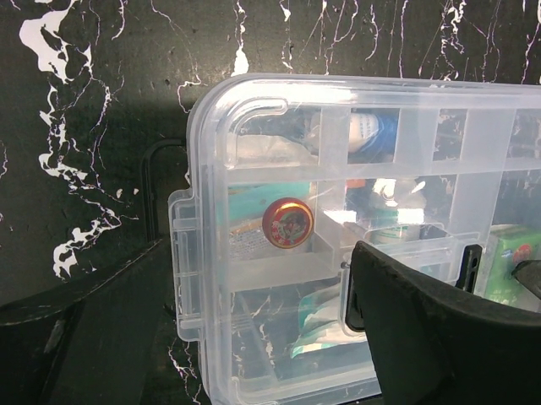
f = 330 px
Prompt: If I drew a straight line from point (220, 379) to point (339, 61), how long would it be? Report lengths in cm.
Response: 23.8 centimetres.

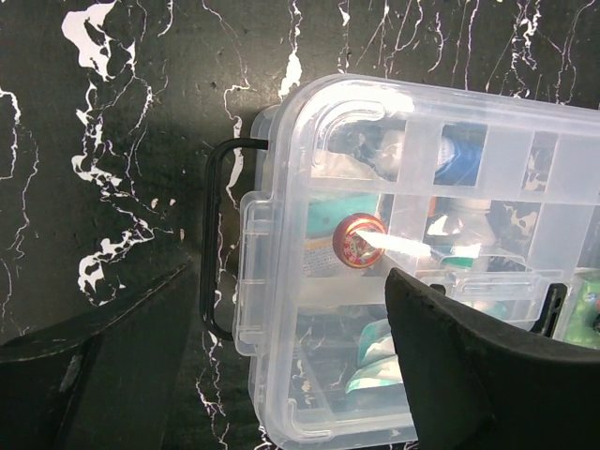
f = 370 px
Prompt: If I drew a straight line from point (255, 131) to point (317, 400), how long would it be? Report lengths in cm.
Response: 17.2 centimetres.

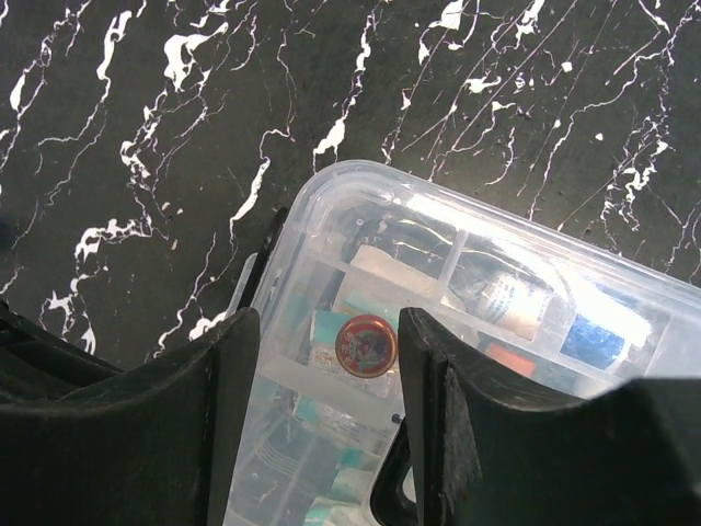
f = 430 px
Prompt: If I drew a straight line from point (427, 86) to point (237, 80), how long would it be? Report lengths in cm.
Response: 13.0 centimetres.

